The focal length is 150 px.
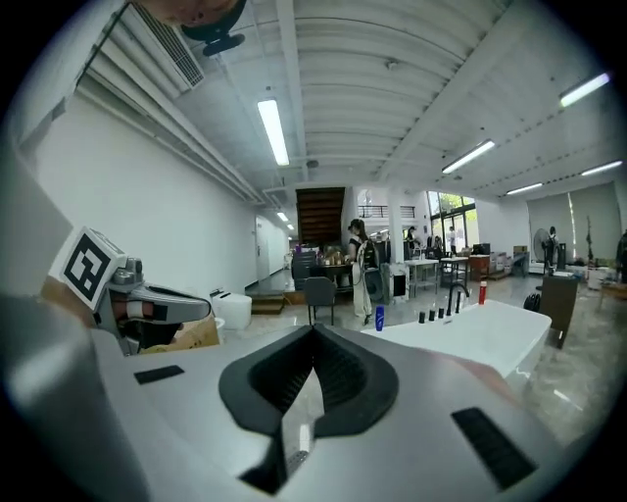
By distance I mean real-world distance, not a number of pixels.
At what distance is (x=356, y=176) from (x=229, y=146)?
8.300 feet

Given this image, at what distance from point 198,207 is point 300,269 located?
7.351ft

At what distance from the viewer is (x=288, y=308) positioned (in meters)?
2.91

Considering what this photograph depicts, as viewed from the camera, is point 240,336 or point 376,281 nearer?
point 240,336

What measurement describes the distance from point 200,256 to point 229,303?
84.3 centimetres

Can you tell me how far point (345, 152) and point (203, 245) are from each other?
282.7 centimetres

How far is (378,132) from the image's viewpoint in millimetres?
1751

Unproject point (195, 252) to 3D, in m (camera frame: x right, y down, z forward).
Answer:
(-1.710, 0.004, 1.828)

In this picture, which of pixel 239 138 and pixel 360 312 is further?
pixel 360 312

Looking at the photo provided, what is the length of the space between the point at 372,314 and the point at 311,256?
1.70 metres

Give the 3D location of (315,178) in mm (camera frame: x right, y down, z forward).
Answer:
(60, -1554, 2955)

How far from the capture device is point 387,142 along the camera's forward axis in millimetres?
1958

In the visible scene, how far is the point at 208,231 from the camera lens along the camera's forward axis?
6.993 feet

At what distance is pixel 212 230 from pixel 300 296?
2.13m

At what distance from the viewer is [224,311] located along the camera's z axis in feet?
6.54

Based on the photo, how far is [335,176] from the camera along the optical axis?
2.96m

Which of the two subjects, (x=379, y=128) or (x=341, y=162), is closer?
(x=379, y=128)

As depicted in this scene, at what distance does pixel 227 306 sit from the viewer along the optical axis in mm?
2001

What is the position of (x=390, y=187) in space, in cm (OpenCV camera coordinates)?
(182.1, -152.0, 310.8)

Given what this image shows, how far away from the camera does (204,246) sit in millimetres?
2023

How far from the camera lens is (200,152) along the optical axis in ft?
4.67
